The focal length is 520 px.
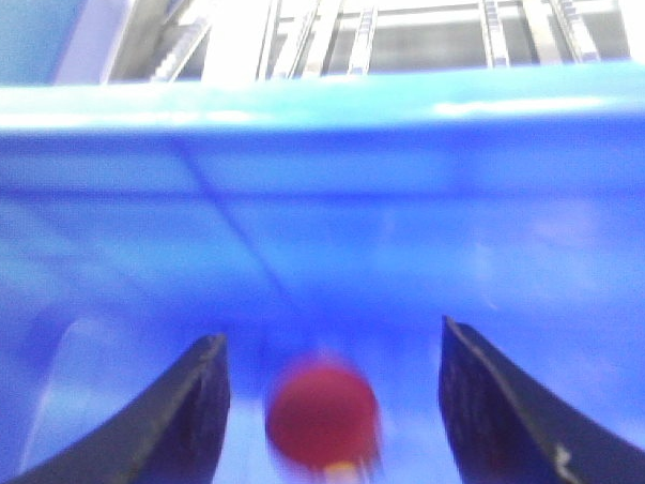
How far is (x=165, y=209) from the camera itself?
154 mm

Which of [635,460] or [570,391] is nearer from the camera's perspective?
[635,460]

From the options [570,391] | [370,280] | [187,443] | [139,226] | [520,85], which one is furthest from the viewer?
[570,391]

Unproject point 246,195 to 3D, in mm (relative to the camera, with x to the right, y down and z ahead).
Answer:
(-21, -13, 143)

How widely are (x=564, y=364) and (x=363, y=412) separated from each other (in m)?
0.113

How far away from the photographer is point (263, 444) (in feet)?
0.796

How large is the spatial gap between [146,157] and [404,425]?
16.7 cm

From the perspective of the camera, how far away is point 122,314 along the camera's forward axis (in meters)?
0.252

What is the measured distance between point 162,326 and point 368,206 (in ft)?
0.540

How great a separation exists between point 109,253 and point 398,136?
0.385 feet

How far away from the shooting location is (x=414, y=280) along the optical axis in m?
0.183

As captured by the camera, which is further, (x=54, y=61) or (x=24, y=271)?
(x=54, y=61)

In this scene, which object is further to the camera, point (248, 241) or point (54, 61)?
point (54, 61)

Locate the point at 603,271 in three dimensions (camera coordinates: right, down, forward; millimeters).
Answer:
(88, 9, 164)

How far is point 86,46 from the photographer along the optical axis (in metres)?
0.390

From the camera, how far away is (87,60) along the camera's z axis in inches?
15.30

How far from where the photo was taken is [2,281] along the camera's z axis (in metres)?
0.219

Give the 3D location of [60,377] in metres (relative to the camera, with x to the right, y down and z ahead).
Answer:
(-0.133, 0.069, 0.274)

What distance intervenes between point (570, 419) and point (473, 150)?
0.061m

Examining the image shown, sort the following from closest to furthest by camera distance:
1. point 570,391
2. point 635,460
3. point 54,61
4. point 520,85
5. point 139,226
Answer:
1. point 635,460
2. point 520,85
3. point 139,226
4. point 570,391
5. point 54,61

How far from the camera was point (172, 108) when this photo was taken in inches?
5.08

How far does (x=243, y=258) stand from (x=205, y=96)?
0.064m

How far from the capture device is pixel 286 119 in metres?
0.120
